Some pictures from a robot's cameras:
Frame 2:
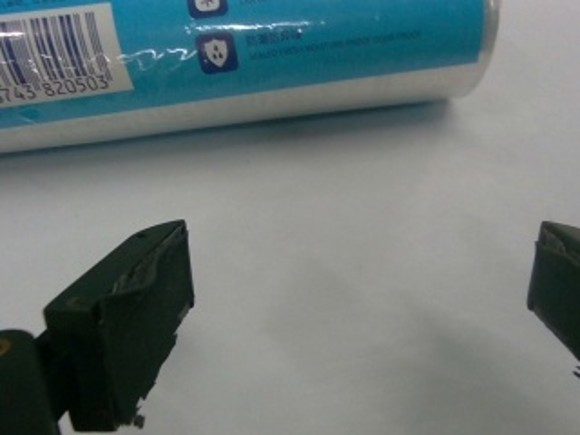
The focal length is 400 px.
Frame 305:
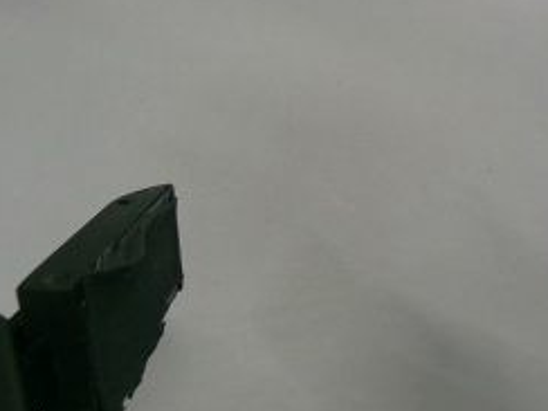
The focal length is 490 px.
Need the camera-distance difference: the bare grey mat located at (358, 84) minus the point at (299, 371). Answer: 4.8 centimeters, approximately.
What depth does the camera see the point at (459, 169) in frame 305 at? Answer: The point at (459, 169) in frame 305 sits about 15.1 centimeters away.
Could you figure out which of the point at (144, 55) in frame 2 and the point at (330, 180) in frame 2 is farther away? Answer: The point at (330, 180) in frame 2 is farther.
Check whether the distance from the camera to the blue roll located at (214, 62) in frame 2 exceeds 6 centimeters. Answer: Yes.
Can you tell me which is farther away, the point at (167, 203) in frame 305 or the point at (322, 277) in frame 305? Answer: Looks like the point at (322, 277) in frame 305.
